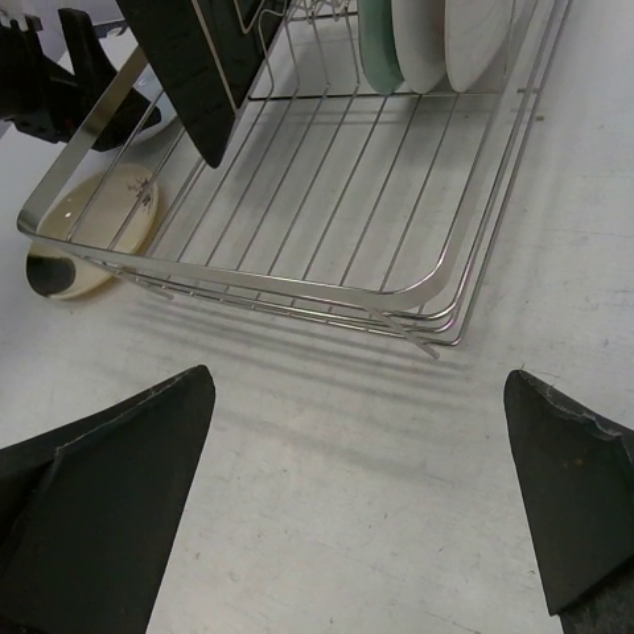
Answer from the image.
**State whether the dish rack at <350, 208> appears to the left or right of the gripper in the photo.**
left

**Tell me the move, in the camera's own directions (left/right, up/down, forward/back), that brings the dish rack at <350, 208> to where the white plate at <419, 29> is.**
46 mm to the right; 87 mm up; 88 mm back

